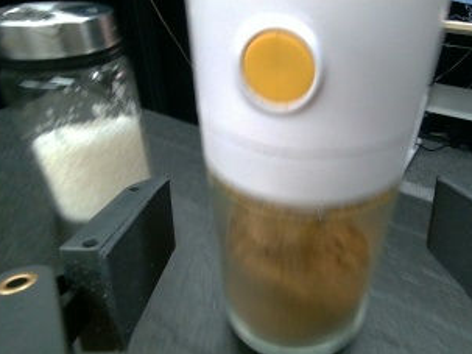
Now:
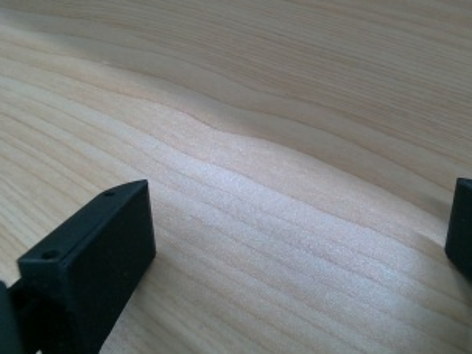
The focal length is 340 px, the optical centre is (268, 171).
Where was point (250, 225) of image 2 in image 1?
out of view
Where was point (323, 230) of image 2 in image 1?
out of view
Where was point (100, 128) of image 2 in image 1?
out of view
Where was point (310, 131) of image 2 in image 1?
out of view
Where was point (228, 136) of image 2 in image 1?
out of view
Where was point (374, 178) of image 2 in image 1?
out of view
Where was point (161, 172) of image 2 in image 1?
out of view
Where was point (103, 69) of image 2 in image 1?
out of view
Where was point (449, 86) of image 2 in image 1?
out of view
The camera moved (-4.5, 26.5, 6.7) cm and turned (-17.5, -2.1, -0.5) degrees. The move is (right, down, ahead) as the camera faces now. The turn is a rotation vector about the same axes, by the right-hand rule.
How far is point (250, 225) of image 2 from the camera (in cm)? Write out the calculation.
Same point in image 1: out of view, so can't triangulate
Depth ≈ 9.7 cm
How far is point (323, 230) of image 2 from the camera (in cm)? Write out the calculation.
Same point in image 1: out of view, so can't triangulate
Depth ≈ 9.7 cm
